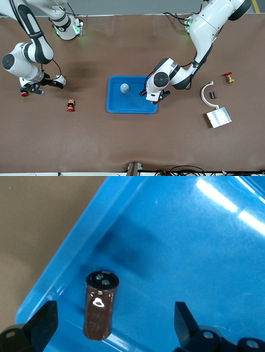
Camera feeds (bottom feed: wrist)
Input: How long is the brown capacitor at (99, 309)?
A. 65 millimetres
B. 119 millimetres
C. 218 millimetres
Output: A.
Input: Can I get the width of the brown capacitor at (99, 309)?
A. 53 millimetres
B. 24 millimetres
C. 11 millimetres
Output: B.
